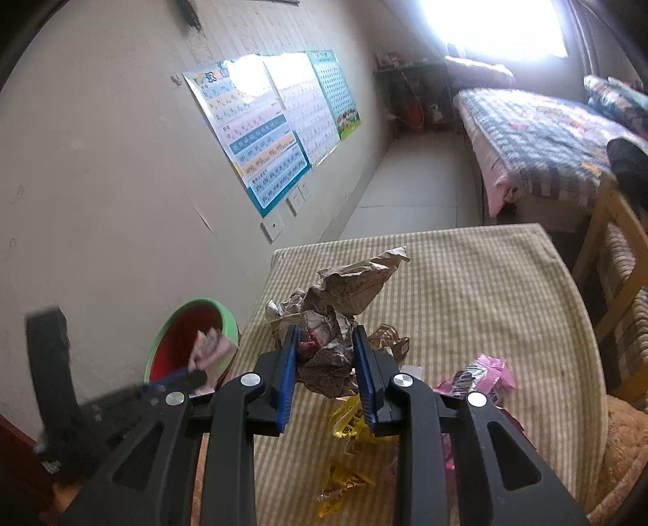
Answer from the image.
Operator: What is the depth value of the point at (x=319, y=467) (inches)? Leave out the unit.
Robot: 8.7
Operator: What distance is the bin at (x=190, y=336) from the camera at (inches)? Leave out the unit.
Robot: 20.0
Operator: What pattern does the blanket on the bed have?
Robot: The blanket on the bed has a plaid, checked pattern.
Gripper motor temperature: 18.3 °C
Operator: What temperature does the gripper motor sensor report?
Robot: 18.3 °C
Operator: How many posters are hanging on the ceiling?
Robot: None; the posters are on the wall.
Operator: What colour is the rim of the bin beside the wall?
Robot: The rim of the bin is green.
